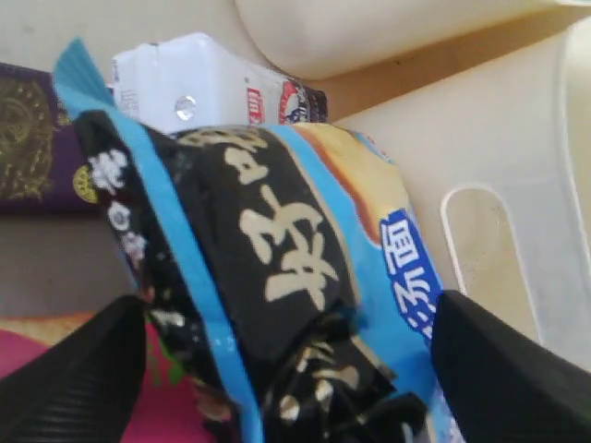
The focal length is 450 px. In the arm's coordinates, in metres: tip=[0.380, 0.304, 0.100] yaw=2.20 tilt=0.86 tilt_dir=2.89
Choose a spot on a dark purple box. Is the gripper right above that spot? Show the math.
Dark purple box: at (28, 138)
Going straight down, the gripper lands at: (292, 324)
Offset right in the image ≈ -0.049 m
Offset up in the image ≈ 0.055 m
Image right, in the arm's axes = (cos(yaw), sin(yaw)) = (cos(2.20), sin(2.20)) = (-0.589, 0.808)
Image up, in the arm's axes = (-sin(yaw), cos(yaw)) = (-0.808, -0.589)
Move = offset right * image right + offset up * image up = -0.049 * (-0.589, 0.808) + 0.055 * (-0.808, -0.589) = (-0.016, -0.072) m
New position = tip + move = (0.380, 0.304) + (-0.016, -0.072) = (0.364, 0.232) m
Length of the move = sqrt((-0.016)^2 + (-0.072)^2) = 0.074 m
Lined up (within 0.02 m)? 0.074 >= 0.02, so no
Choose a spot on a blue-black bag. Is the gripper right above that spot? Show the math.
Blue-black bag: at (277, 258)
Going straight down, the gripper lands at: (292, 324)
Offset right in the image ≈ -0.024 m
Offset up in the image ≈ 0.016 m
Image right, in the arm's axes = (cos(yaw), sin(yaw)) = (cos(2.20), sin(2.20)) = (-0.589, 0.808)
Image up, in the arm's axes = (-sin(yaw), cos(yaw)) = (-0.808, -0.589)
Move = offset right * image right + offset up * image up = -0.024 * (-0.589, 0.808) + 0.016 * (-0.808, -0.589) = (0.001, -0.029) m
New position = tip + move = (0.380, 0.304) + (0.001, -0.029) = (0.381, 0.275) m
Length of the move = sqrt(0.001^2 + (-0.029)^2) = 0.029 m
Lined up (within 0.02 m)? 0.029 >= 0.02, so no
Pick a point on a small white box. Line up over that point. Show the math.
Small white box: at (185, 83)
Going straight down, the gripper lands at: (292, 324)
Offset right in the image ≈ -0.016 m
Offset up in the image ≈ 0.072 m
Image right, in the arm's axes = (cos(yaw), sin(yaw)) = (cos(2.20), sin(2.20)) = (-0.589, 0.808)
Image up, in the arm's axes = (-sin(yaw), cos(yaw)) = (-0.808, -0.589)
Move = offset right * image right + offset up * image up = -0.016 * (-0.589, 0.808) + 0.072 * (-0.808, -0.589) = (-0.049, -0.055) m
New position = tip + move = (0.380, 0.304) + (-0.049, -0.055) = (0.331, 0.249) m
Length of the move = sqrt((-0.049)^2 + (-0.055)^2) = 0.074 m
Lined up to begin with (within 0.02 m)? 0.074 >= 0.02, so no
